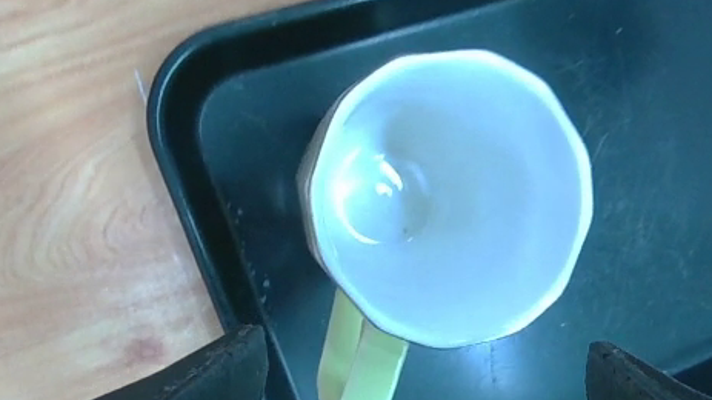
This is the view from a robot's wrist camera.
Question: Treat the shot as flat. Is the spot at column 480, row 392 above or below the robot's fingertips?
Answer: Below

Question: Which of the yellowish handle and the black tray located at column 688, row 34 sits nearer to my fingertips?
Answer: The yellowish handle

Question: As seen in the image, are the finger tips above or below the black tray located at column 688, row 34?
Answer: Below

